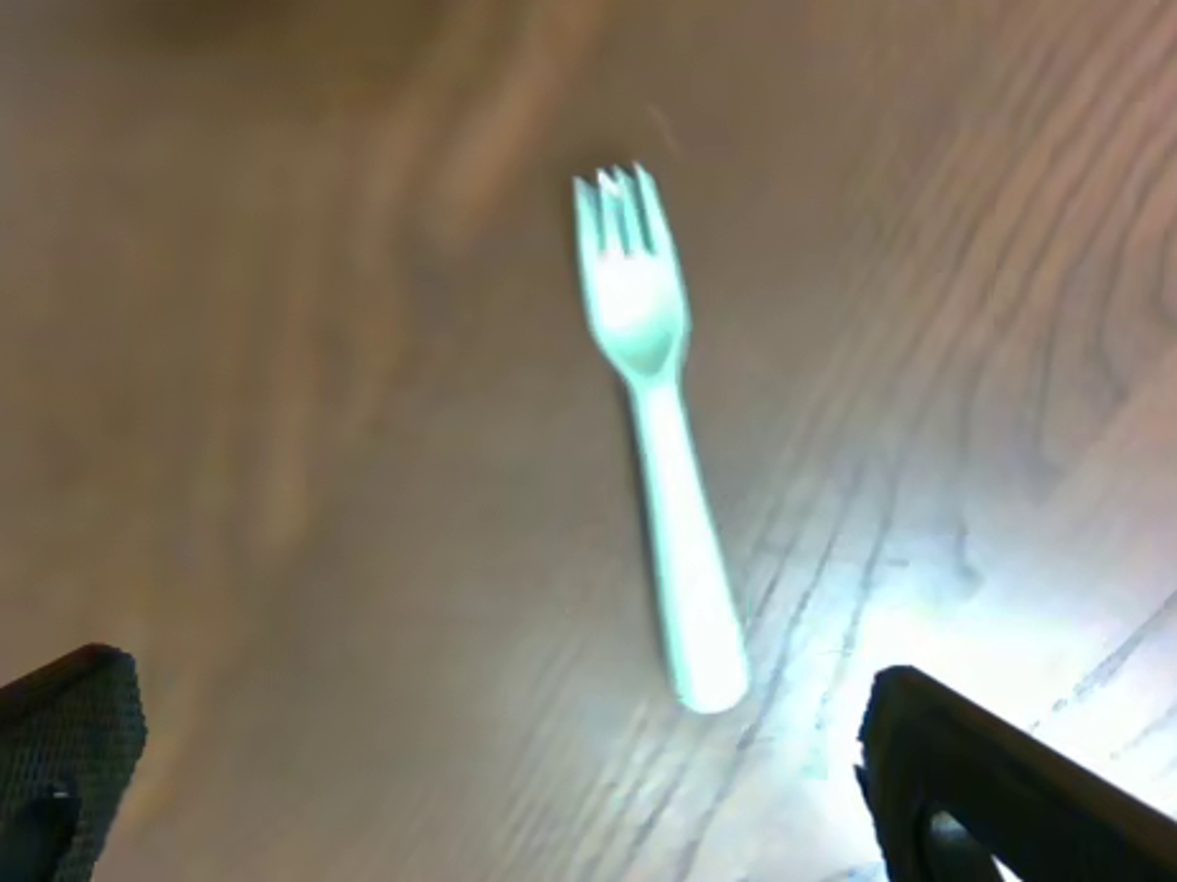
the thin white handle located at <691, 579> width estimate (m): 0.018
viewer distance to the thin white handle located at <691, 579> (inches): 9.6
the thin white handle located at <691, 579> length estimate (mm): 102
